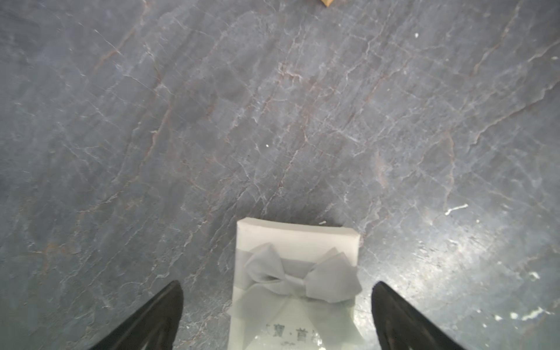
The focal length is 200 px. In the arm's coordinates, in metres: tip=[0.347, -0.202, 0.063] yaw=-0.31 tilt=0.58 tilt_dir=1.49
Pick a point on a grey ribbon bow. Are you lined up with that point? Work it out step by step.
Grey ribbon bow: at (330, 280)
Where the gripper would land: (283, 271)
Gap right in the image ≈ 0.027 m
Gap up in the image ≈ -0.002 m
Image right, in the arm's axes = (cos(yaw), sin(yaw)) = (cos(-0.31), sin(-0.31)) = (0.952, -0.305)
Image up, in the arm's axes = (-sin(yaw), cos(yaw)) = (0.305, 0.952)
Move = gap right × image right + gap up × image up = 0.027 × (0.952, -0.305) + (-0.002) × (0.305, 0.952) = (0.025, -0.010) m
Target = tip + move = (0.347, -0.202) + (0.025, -0.010) = (0.372, -0.212) m
Length of the move = √(0.025² + (-0.010)²) = 0.027 m
Lined up (within 0.02 m)? 0.027 ≥ 0.02, so no
